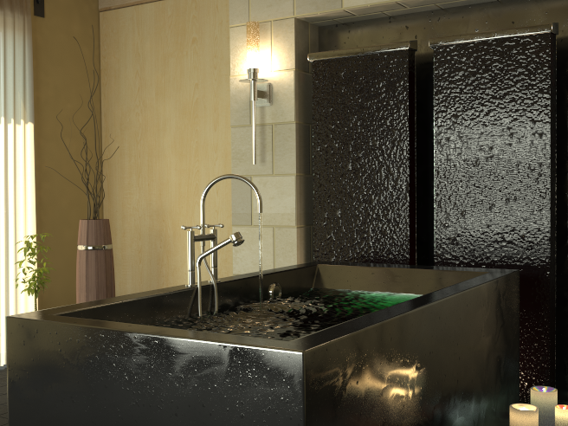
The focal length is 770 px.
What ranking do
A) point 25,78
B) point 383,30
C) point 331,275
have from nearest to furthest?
point 331,275 < point 383,30 < point 25,78

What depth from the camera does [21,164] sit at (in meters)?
5.02

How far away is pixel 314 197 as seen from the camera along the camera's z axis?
4.52 metres

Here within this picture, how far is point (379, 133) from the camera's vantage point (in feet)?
14.1

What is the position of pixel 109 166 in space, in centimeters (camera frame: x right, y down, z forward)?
(-132, -35, 572)

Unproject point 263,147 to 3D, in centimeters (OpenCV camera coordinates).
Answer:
(-12, -40, 467)

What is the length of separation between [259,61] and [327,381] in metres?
2.93

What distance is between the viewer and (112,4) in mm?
5648

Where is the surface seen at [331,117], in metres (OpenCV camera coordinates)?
(0.27, -0.55, 4.45)

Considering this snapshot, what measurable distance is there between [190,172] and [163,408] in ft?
11.2

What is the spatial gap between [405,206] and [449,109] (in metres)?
0.57

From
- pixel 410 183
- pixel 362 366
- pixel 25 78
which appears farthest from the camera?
pixel 25 78

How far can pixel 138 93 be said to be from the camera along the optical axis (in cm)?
556

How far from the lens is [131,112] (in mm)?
5602

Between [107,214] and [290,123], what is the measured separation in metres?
1.89

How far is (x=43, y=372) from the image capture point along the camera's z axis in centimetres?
229

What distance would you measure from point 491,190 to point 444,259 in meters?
0.44

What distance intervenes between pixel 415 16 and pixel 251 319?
2339 millimetres

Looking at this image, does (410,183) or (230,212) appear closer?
(410,183)

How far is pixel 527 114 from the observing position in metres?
3.92

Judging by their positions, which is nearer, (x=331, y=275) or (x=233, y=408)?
(x=233, y=408)

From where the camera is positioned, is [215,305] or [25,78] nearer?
[215,305]

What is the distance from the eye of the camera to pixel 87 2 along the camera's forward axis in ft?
18.4
